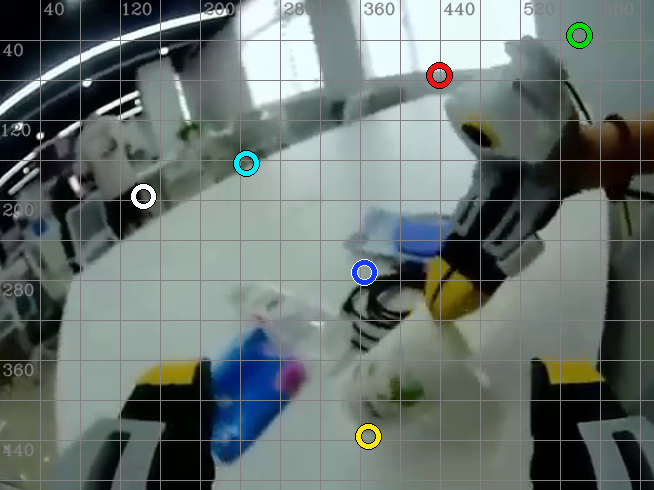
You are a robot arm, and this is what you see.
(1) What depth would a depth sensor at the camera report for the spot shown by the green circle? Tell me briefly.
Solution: Estimated at 1.037 metres.
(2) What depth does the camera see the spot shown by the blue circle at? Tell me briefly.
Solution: The spot shown by the blue circle sits about 0.391 metres away.
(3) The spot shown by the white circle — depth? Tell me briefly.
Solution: About 2.440 metres.
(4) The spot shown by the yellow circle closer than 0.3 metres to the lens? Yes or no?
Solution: Yes
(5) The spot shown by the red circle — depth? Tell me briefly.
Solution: 2.129 metres, roughly.
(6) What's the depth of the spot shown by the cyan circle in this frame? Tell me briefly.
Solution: 2.654 metres or so.
